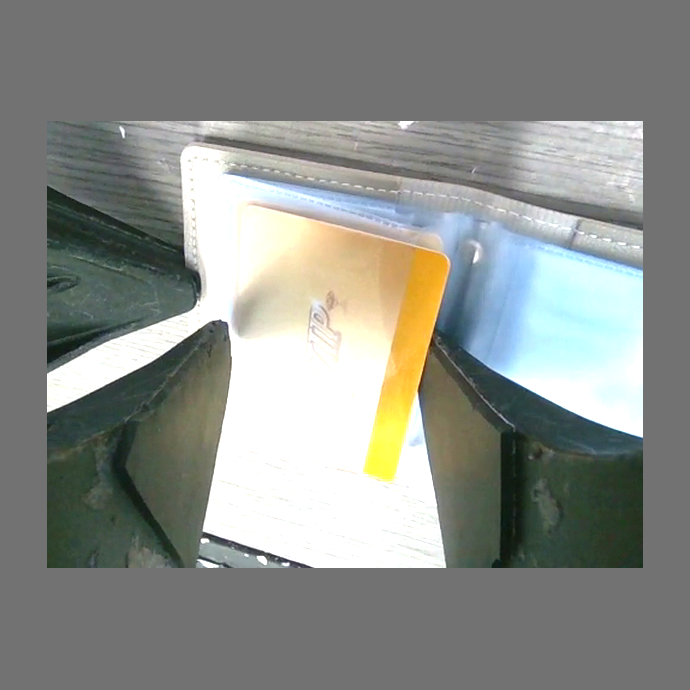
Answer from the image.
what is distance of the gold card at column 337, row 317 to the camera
About 13.8 cm from the camera.

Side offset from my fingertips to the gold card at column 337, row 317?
That's 0.4 cm right.

